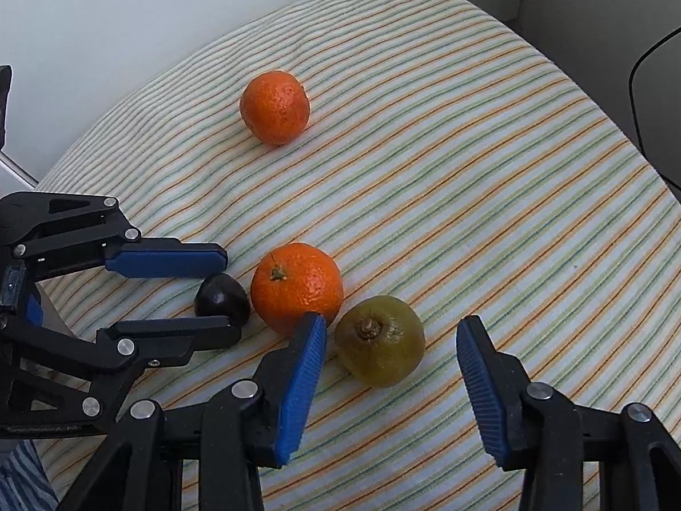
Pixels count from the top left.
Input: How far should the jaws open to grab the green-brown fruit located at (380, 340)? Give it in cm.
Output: 3.2
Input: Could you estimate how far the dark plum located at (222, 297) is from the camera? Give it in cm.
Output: 13.7
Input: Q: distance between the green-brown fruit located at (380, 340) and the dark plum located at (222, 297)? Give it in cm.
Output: 7.1
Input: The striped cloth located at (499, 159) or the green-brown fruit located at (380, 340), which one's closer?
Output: green-brown fruit
